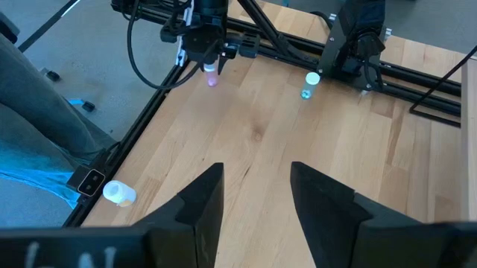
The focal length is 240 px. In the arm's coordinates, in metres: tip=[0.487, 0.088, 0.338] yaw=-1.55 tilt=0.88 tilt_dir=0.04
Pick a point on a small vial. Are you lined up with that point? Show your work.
Small vial: pixel (311, 79)
Spot straight below the gripper: (249, 242)
Error right in the picture ≈ 0.130 m
Error up in the picture ≈ 0.294 m
Picture right, in the arm's axes = (cos(yaw), sin(yaw)) = (cos(-1.55), sin(-1.55)) = (0.021, -1.000)
Picture up, in the arm's axes = (-sin(yaw), cos(yaw)) = (1.000, 0.021)
Move = error right * picture right + error up * picture up = 0.130 * (0.021, -1.000) + 0.294 * (1.000, 0.021) = (0.297, -0.124) m
Goal = tip + move = (0.487, 0.088) + (0.297, -0.124) = (0.784, -0.036) m
Length of the move = sqrt(0.297^2 + (-0.124)^2) = 0.322 m
Lined up (within 0.02 m)? 0.322 >= 0.02, so no
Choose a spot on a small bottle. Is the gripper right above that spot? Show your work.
Small bottle: pixel (118, 193)
Spot straight below the gripper: (249, 242)
Error right in the picture ≈ -0.218 m
Error up in the picture ≈ 0.069 m
Picture right, in the arm's axes = (cos(yaw), sin(yaw)) = (cos(-1.55), sin(-1.55)) = (0.021, -1.000)
Picture up, in the arm's axes = (-sin(yaw), cos(yaw)) = (1.000, 0.021)
Move = error right * picture right + error up * picture up = -0.218 * (0.021, -1.000) + 0.069 * (1.000, 0.021) = (0.064, 0.219) m
Goal = tip + move = (0.487, 0.088) + (0.064, 0.219) = (0.551, 0.307) m
Length of the move = sqrt(0.064^2 + 0.219^2) = 0.228 m
Lined up (within 0.02 m)? 0.228 >= 0.02, so no
